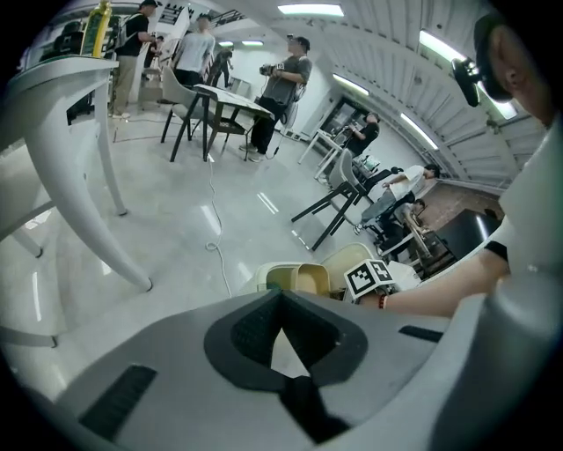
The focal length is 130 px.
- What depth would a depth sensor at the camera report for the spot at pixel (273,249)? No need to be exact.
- That's 1.0 m.
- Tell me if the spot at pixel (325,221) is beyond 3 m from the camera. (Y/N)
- N
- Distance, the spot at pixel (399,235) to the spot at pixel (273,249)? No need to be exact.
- I'd say 2.3 m.
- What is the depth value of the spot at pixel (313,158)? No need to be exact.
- Estimated at 3.9 m.
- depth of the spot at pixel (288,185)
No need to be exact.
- Depth: 1.8 m.
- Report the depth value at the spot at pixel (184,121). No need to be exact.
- That's 0.8 m.
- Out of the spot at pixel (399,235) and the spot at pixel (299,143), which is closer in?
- The spot at pixel (399,235), I think.
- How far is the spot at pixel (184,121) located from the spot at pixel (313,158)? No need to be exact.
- Around 3.9 m, point to point.
